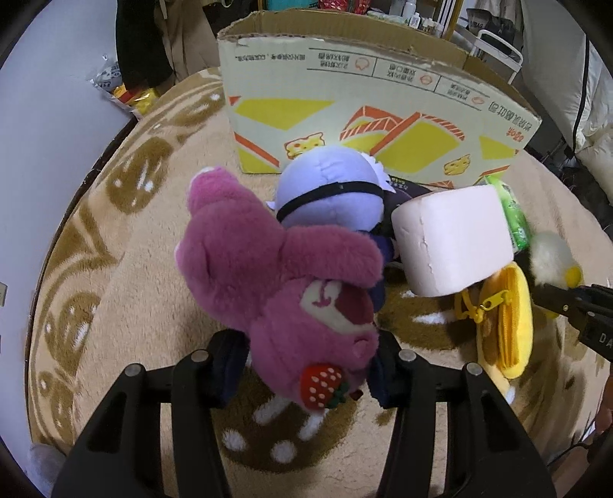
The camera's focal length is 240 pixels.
What's the distance from my viewpoint to the spot at pixel (301, 294)? Answer: 7.6cm
Tell me if the spot at pixel (336, 100) is farther away than the spot at pixel (319, 286). Return a boolean. Answer: true
Along the viewing direction, how far away is the spot at pixel (112, 196)? Answer: 18.5cm
Need to know the nearer one: the spot at pixel (278, 374) or the spot at pixel (405, 225). Answer: the spot at pixel (278, 374)
